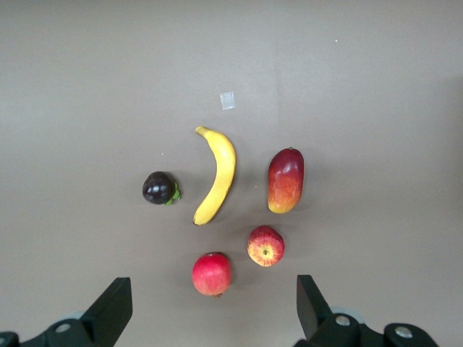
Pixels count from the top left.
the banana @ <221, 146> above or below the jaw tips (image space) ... above
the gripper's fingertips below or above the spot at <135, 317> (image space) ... above
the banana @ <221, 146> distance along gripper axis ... 348 mm
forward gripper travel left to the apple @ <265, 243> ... 335 mm
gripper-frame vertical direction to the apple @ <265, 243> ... down
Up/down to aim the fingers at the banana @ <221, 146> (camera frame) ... up
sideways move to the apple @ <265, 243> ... right by 68 mm
